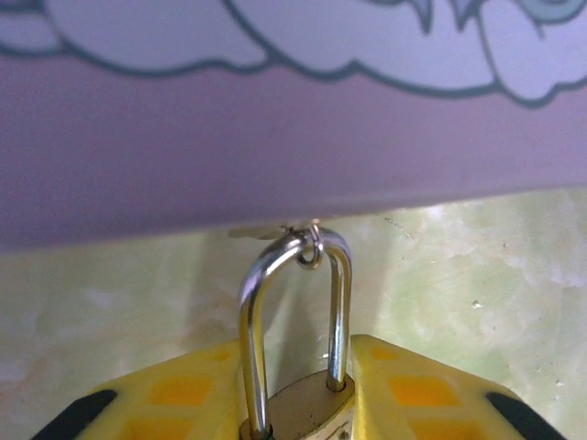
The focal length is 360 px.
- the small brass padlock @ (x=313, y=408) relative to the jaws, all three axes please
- Right: 0.4 cm, down: 0.6 cm, back: 1.8 cm
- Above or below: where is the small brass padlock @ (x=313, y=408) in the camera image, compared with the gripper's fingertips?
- Below
